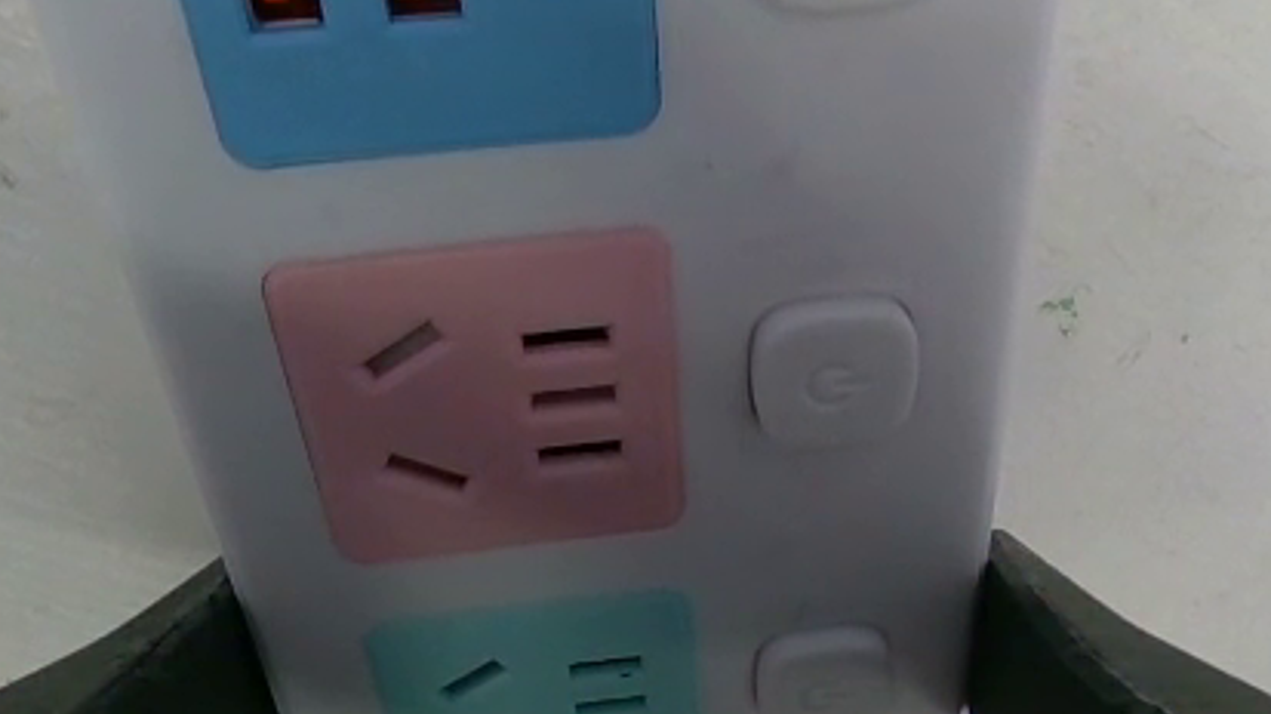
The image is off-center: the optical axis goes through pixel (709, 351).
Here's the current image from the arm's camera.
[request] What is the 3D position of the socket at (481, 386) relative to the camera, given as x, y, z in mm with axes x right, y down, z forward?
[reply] -20, 3, 105
